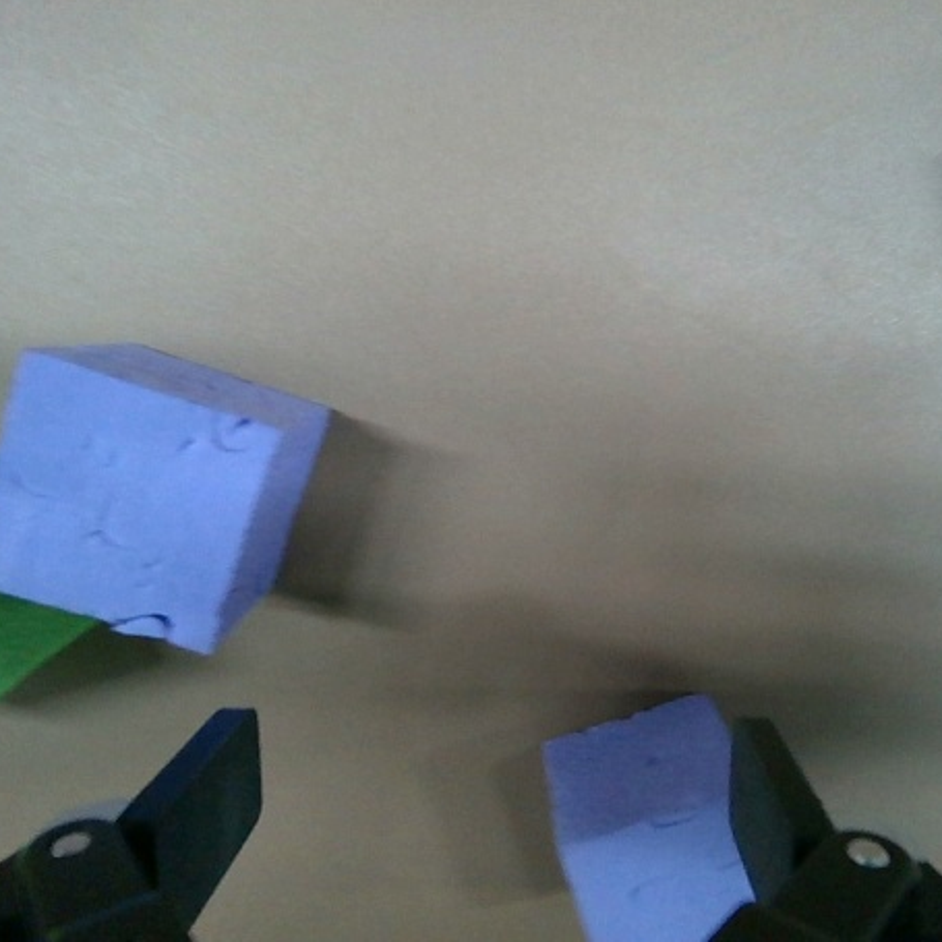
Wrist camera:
[request] From the purple block at (152, 471), is the gripper toward the left or right edge of the image?
[reply] right
[request] Is the gripper's fingertip position short of the purple block at (152, 471) after moving 1 cm forward? True or false?
[reply] True.
